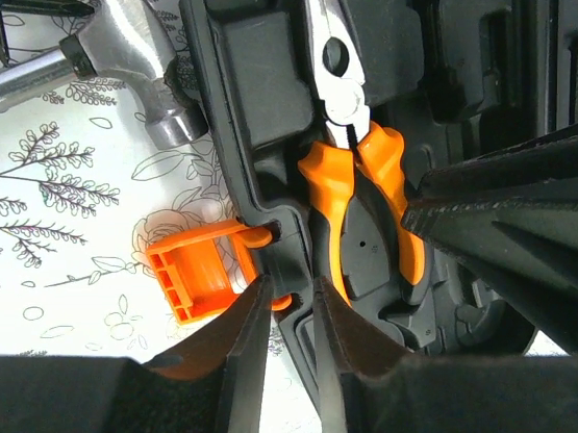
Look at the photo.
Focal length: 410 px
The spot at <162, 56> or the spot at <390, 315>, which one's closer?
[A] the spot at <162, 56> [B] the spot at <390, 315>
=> [A] the spot at <162, 56>
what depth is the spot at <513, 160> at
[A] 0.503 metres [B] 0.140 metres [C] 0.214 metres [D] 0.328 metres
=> [B] 0.140 metres
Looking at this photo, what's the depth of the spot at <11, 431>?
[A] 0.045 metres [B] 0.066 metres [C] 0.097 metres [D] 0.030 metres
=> [D] 0.030 metres
